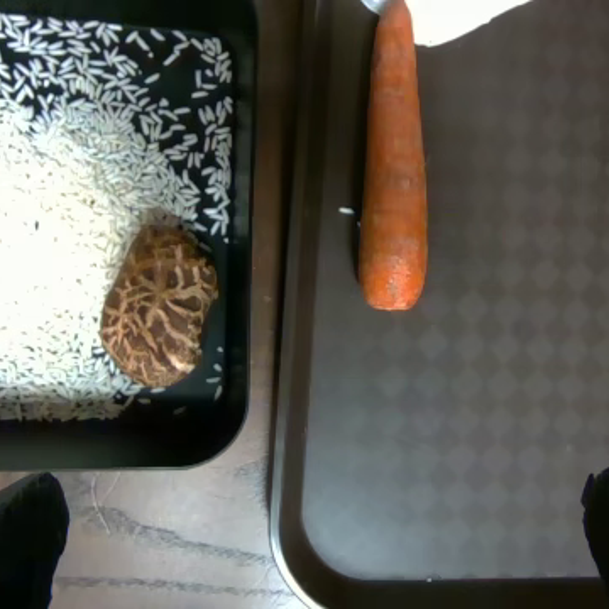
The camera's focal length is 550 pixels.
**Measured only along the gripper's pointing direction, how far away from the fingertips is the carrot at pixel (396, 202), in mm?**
149 mm forward.

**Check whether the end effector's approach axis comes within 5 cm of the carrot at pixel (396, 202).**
Yes

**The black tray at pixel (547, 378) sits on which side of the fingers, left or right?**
That's right.

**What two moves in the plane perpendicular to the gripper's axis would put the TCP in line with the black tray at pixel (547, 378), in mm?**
Move 106 mm right and 75 mm down.

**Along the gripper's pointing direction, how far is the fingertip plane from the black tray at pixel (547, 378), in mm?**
Still 150 mm.

